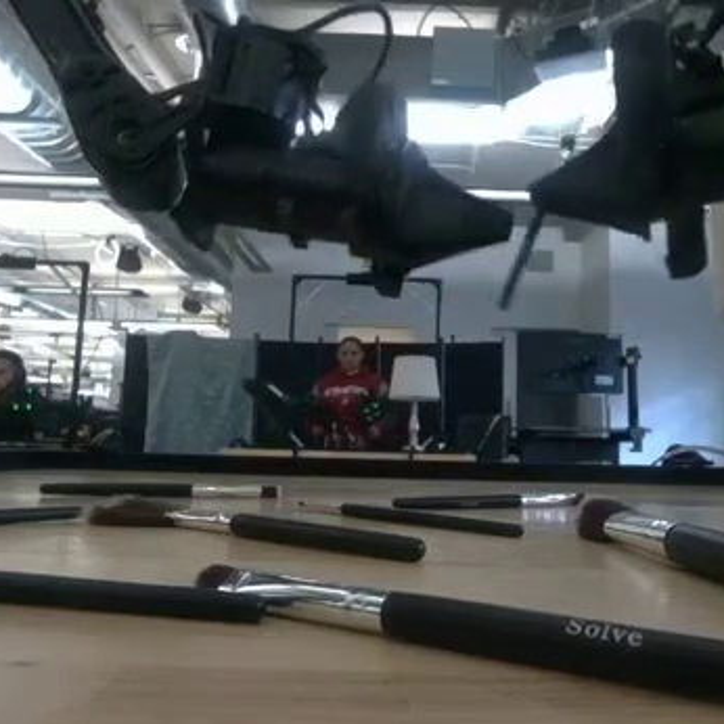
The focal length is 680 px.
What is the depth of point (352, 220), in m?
0.422
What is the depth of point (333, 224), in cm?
43.3
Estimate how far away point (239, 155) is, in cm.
43.6
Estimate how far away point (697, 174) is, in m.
0.387
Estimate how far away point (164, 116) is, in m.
0.416
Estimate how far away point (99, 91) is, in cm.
41.6
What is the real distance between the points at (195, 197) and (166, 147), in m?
0.034
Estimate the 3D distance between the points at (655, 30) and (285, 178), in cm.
22.7
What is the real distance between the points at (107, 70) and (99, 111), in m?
0.032
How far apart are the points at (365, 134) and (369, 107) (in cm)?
1.7
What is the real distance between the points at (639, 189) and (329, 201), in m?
0.198
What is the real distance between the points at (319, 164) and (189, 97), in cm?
8.8
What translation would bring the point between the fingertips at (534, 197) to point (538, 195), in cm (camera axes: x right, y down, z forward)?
0.1, 0.2, -1.3
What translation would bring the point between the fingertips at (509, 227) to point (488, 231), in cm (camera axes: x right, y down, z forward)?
-1.4, 0.5, -0.9
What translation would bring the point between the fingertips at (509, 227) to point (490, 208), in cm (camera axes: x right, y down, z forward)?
-1.3, -0.9, -1.1
